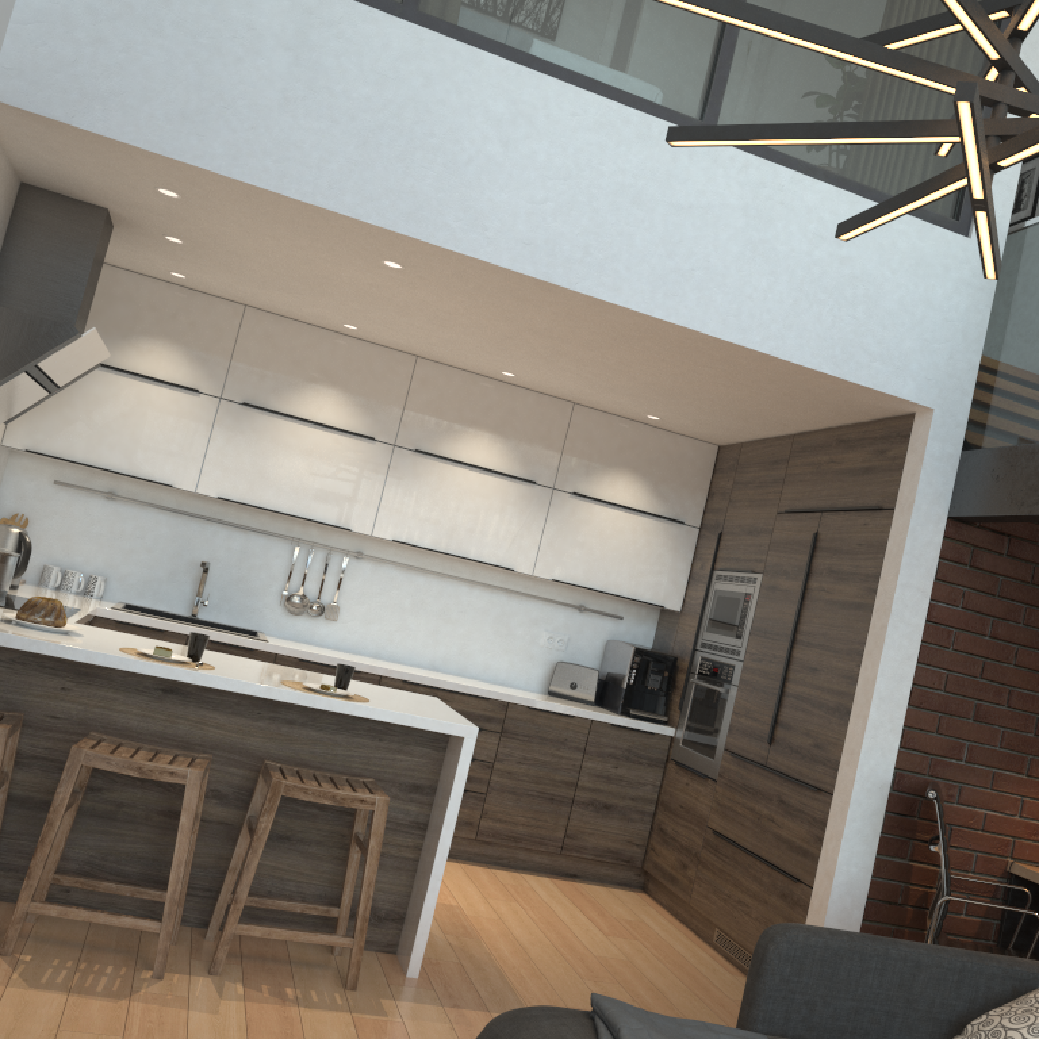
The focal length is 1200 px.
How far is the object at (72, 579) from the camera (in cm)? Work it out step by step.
Edges: (40, 576), (104, 588)
Real span ≈ 31.4 cm
Span in pixels = √((104 − 40)² + (588 − 576)²) = 65 px
Depth = focal length × real span / span in pixels = 1200 × 31.4 / 65 = 579.7 cm
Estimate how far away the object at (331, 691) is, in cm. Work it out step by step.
Edges: (304, 683), (355, 699)
Real span ≈ 18.0 cm
Span in pixels = √((355 − 304)² + (699 − 683)²) = 53 px
Depth = focal length × real span / span in pixels = 1200 × 18.0 / 53 = 407.5 cm
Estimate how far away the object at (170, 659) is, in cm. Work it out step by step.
Edges: (131, 651), (195, 663)
Real span ≈ 21.5 cm
Span in pixels = √((195 − 131)² + (663 − 651)²) = 65 px
Depth = focal length × real span / span in pixels = 1200 × 21.5 / 65 = 396.9 cm
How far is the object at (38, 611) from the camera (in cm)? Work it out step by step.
Edges: (16, 611), (66, 620)
Real span ≈ 17.0 cm
Span in pixels = √((66 − 16)² + (620 − 611)²) = 51 px
Depth = focal length × real span / span in pixels = 1200 × 17.0 / 51 = 400.0 cm
